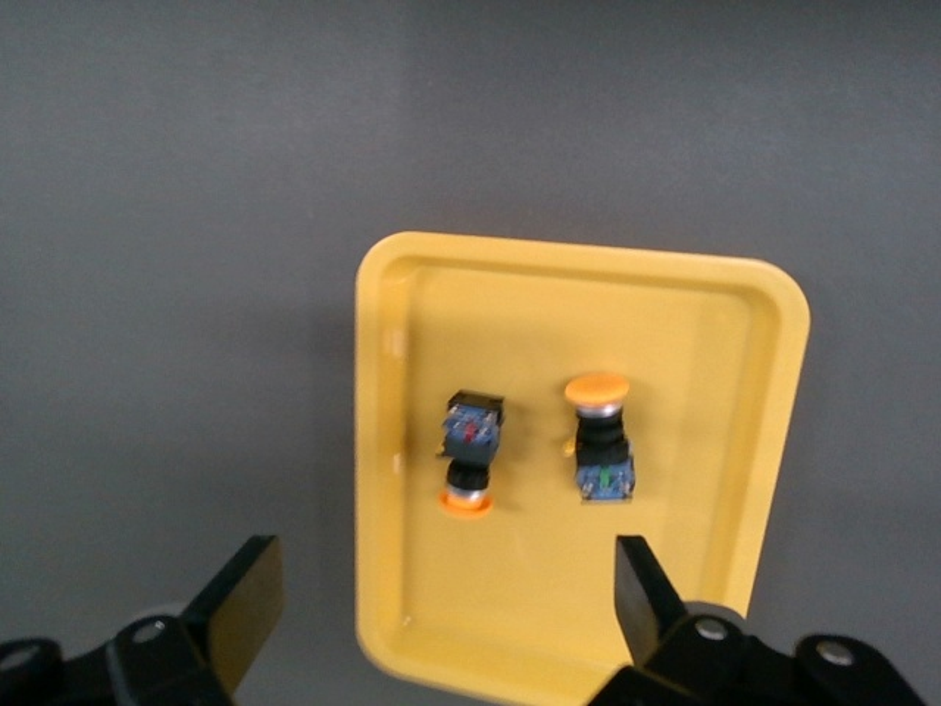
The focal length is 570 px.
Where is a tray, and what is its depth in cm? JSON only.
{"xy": [491, 606], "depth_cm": 43.3}
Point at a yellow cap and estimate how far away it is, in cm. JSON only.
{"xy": [599, 389], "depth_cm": 35.0}
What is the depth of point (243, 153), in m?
0.395
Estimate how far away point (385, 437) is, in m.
0.397
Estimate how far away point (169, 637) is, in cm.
10.4
